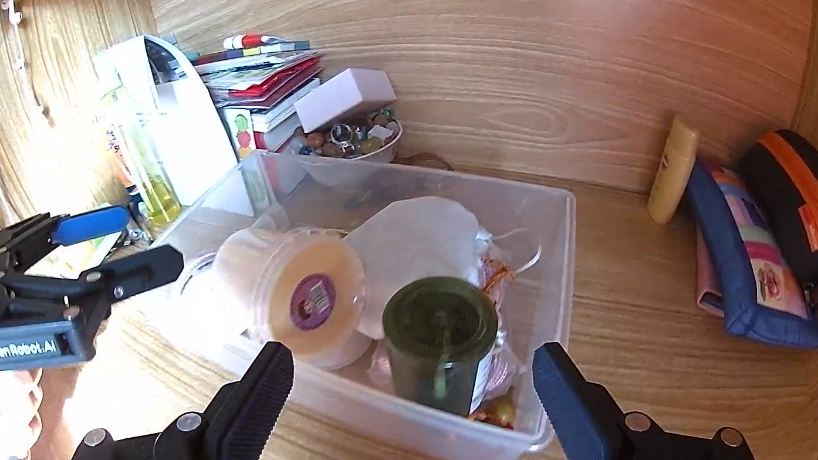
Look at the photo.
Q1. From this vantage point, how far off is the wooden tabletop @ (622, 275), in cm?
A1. 25cm

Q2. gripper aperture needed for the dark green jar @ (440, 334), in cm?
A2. 4cm

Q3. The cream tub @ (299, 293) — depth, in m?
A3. 0.16m

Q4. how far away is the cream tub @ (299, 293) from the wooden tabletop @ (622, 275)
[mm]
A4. 236mm

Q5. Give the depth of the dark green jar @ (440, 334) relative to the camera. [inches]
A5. 5in

